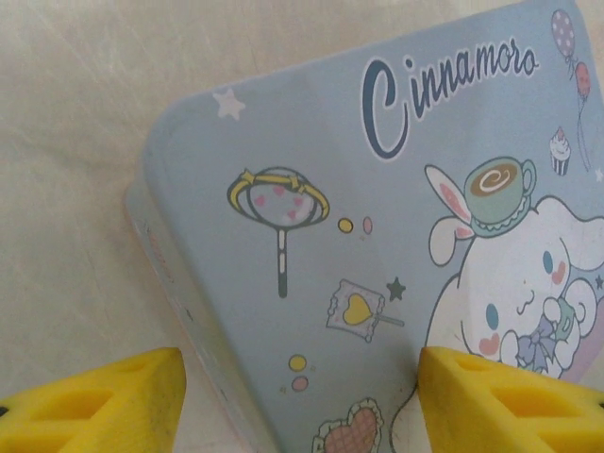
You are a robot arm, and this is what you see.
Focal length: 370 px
**Question:** how much farther is the spot at column 588, row 235 compared to the spot at column 438, row 363
Answer in cm. Digits only.
**Answer:** 5.9

**Question:** What's the range from the camera to the spot at column 109, row 196, in cm? Digits only.
**Answer:** 12.7

**Question:** What is the distance between the camera and the spot at column 379, row 240, in cm? Digits only.
**Answer:** 8.7

**Question:** depth check: the spot at column 533, row 192 beyond the spot at column 377, row 126? Return a boolean.
**Answer:** true

**Question:** Find the distance between the spot at column 407, row 347 and the spot at column 109, row 196. Answer in cm. Digits only.
**Answer:** 10.6

**Question:** Please report the distance between the lens and the spot at column 407, row 347. Answer in cm. Digits only.
**Answer:** 9.1

**Question:** Not the pixel distance, the real one: how far is the spot at column 588, row 235 from the spot at column 533, row 192, in cm? Digits only.
**Answer:** 4.1

